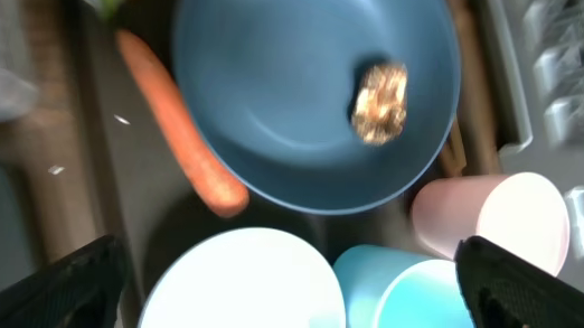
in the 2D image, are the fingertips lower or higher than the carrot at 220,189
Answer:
Lower.
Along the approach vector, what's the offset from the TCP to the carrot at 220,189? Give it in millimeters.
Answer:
About 115 millimeters.
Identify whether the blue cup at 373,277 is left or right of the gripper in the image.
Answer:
Right.
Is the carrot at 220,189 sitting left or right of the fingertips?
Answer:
Left.
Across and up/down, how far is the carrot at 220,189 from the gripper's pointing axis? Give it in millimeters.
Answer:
Left: 45 millimeters, then down: 62 millimeters.
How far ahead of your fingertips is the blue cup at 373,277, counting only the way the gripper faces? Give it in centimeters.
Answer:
About 8.7 centimeters.
